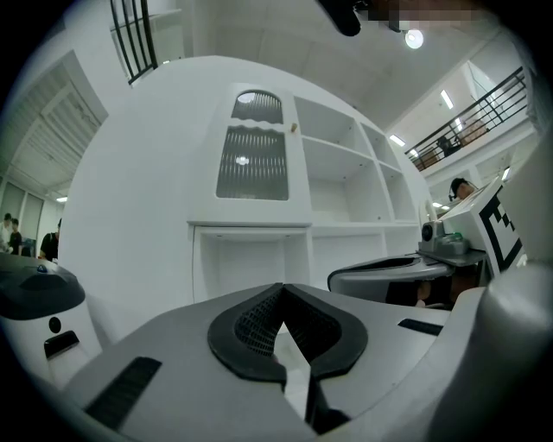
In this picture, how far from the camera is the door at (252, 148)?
About 33.9 cm.
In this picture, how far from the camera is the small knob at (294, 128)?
About 37.3 cm.
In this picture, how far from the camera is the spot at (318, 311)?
About 6.4 cm.
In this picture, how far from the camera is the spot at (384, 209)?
About 46.7 cm.
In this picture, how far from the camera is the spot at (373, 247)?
About 67.0 cm.
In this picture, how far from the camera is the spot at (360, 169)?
About 57.7 cm.
